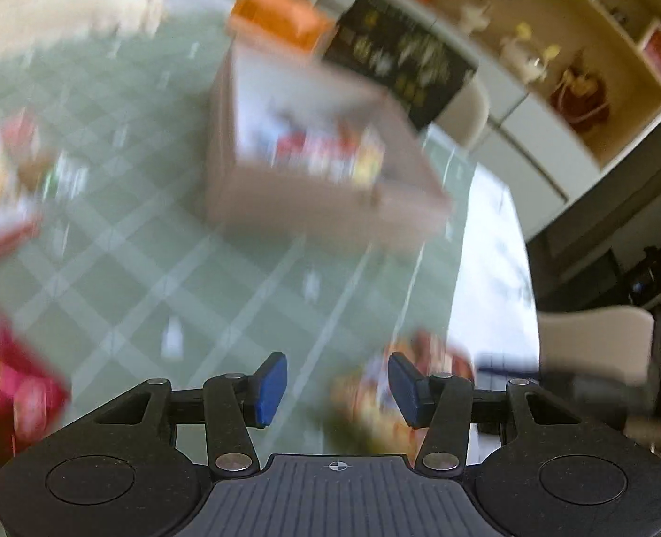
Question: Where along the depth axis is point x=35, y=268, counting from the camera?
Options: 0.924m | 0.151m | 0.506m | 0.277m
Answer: 0.151m

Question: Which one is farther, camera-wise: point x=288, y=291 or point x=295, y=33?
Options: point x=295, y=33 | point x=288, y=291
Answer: point x=295, y=33

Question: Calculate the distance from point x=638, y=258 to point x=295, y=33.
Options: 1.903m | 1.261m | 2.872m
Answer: 2.872m

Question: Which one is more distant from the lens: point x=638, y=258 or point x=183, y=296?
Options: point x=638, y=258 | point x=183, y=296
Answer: point x=638, y=258

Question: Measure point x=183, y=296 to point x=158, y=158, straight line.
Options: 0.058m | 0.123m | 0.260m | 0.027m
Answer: 0.123m

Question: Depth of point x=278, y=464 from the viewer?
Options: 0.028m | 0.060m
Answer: 0.060m

